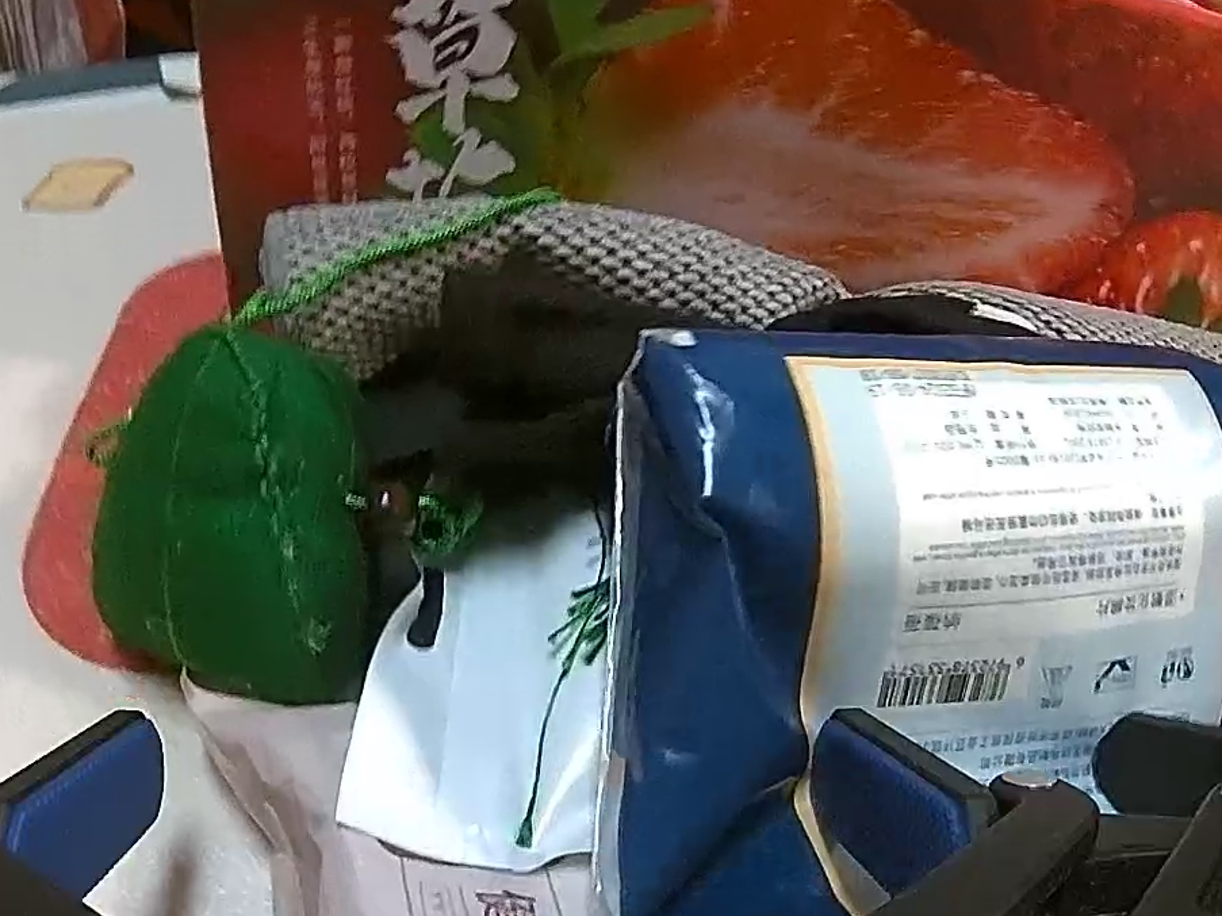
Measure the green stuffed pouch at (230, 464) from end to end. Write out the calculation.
True size ~ 6.7 cm
Edge pixels: (230, 324), (230, 692)
Size in the image = 692 - 324 = 368 px
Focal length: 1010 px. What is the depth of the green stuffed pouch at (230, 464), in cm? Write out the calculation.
Depth = focal length * true size / size in the image = 1010 * 6.7 / 368 = 18.4 cm
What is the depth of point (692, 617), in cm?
13.9
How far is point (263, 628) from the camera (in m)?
0.17
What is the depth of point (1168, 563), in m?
0.15
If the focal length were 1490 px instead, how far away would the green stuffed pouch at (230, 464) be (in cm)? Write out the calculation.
Depth = focal length * true size / size in the image = 1490 * 6.7 / 368 = 27.1 cm
